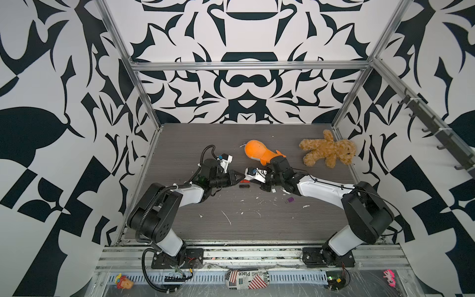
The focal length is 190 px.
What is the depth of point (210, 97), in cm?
111.5
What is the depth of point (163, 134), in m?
1.206
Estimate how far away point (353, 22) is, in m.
0.817
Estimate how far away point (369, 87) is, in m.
0.992
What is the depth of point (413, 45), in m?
0.724
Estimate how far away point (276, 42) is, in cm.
87.4
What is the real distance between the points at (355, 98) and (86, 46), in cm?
129.4
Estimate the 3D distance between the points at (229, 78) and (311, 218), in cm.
81.5
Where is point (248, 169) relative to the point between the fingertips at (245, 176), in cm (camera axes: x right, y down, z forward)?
1.1, -4.7, -10.4
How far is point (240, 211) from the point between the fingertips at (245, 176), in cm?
16.6
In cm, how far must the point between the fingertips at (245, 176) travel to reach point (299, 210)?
30.3
